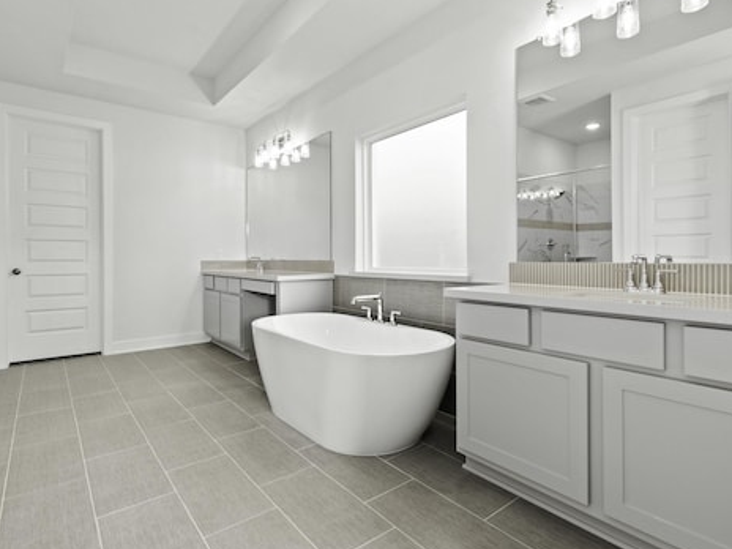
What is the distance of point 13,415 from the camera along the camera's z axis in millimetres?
2527

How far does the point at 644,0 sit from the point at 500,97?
27.2 inches

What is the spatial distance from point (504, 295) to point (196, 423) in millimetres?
1887

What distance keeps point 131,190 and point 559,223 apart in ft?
12.9

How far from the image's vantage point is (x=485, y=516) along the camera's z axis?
158 centimetres

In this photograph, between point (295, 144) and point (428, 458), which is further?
point (295, 144)

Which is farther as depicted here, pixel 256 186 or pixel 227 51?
pixel 256 186

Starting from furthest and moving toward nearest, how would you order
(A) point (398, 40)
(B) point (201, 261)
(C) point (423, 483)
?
(B) point (201, 261), (A) point (398, 40), (C) point (423, 483)

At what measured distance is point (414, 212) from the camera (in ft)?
9.70

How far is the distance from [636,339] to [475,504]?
0.88 metres

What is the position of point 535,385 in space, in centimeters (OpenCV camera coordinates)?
(63, 41, 158)

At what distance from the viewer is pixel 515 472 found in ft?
5.40

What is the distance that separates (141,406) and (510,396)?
2314 millimetres

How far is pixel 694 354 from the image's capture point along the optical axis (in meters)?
1.19

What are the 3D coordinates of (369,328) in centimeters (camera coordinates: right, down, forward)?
(2, 35, 275)

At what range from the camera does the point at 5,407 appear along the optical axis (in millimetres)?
2650

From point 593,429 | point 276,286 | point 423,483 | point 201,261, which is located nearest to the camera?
point 593,429

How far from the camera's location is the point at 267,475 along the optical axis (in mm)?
1860

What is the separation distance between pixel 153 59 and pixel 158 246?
1.79 meters

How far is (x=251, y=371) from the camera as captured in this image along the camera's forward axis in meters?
3.48

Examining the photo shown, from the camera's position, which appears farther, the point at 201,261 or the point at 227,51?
the point at 201,261

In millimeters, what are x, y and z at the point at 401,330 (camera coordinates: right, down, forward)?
(214, 335, 2531)

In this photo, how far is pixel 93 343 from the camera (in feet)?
13.2
